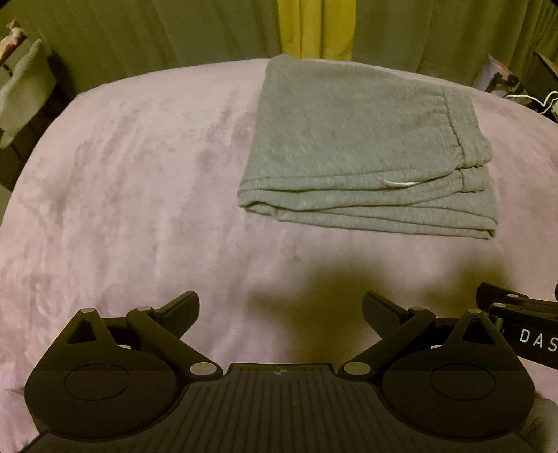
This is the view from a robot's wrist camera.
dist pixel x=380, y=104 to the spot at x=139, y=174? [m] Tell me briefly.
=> About 0.387 m apart.
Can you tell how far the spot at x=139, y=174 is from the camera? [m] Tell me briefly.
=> Somewhere near 0.364 m.
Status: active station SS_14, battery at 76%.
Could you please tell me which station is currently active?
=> Station SS_14
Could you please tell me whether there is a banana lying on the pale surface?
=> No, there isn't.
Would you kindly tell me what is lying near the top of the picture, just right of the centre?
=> It is a folded piece of grey-green fabric, which looks like a garment.
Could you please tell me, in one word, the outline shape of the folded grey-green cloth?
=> Rectangular
